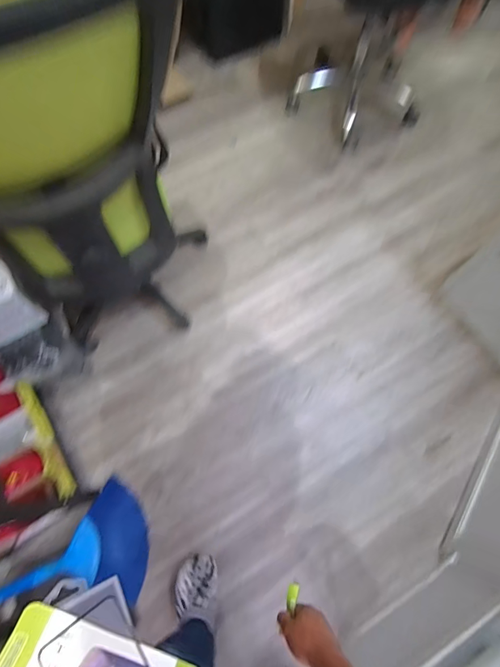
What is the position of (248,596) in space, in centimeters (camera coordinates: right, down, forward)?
(-0.4, 76.0, 104.0)

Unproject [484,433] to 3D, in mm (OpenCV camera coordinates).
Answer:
(758, 323, 1161)

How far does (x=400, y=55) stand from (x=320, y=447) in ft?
5.46

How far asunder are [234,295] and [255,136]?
765 mm

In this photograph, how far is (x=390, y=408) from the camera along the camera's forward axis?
3.978 feet

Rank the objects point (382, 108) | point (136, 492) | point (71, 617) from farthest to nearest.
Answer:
point (382, 108), point (136, 492), point (71, 617)

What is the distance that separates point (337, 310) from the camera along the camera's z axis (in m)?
1.29

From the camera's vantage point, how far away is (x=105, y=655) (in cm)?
30.7

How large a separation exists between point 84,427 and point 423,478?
43.44 inches

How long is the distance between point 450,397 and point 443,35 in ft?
5.59

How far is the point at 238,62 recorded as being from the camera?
170.0cm

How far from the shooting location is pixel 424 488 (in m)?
1.12

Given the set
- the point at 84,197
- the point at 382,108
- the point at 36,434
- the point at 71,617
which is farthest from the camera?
the point at 382,108

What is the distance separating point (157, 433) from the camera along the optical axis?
1.19m

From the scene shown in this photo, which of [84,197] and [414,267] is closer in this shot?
[84,197]

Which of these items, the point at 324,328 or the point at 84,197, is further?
the point at 324,328

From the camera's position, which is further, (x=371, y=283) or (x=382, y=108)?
(x=382, y=108)

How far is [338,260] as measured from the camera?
135.9 cm

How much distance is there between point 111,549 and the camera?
1.03 meters

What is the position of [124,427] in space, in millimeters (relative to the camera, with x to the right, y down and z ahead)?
(-416, 311, 1193)

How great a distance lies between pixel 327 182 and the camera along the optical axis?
1440mm

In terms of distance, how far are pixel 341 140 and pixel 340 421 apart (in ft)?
3.62

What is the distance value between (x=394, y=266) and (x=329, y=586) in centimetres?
106.4
